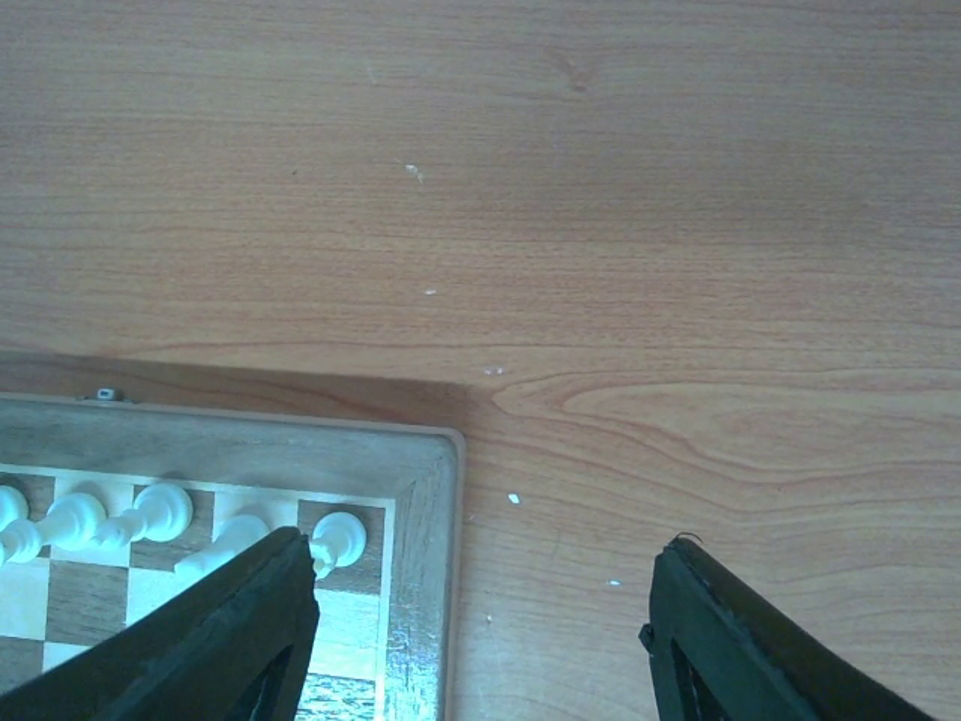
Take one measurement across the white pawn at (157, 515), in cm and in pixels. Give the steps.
True size ≈ 2.9 cm
Edge pixels: (115, 549), (185, 493)
Size in the image = √((185 − 115)² + (549 − 493)²) = 90 px
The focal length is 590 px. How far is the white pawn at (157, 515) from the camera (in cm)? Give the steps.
Distance = focal length × true size ÷ size in the image = 590 × 2.9 ÷ 90 = 19.0 cm
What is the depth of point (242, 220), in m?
0.229
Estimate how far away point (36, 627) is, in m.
0.211
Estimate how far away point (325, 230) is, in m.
0.225
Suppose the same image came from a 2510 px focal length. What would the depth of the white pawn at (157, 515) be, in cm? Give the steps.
Distance = focal length × true size ÷ size in the image = 2510 × 2.9 ÷ 90 = 80.9 cm
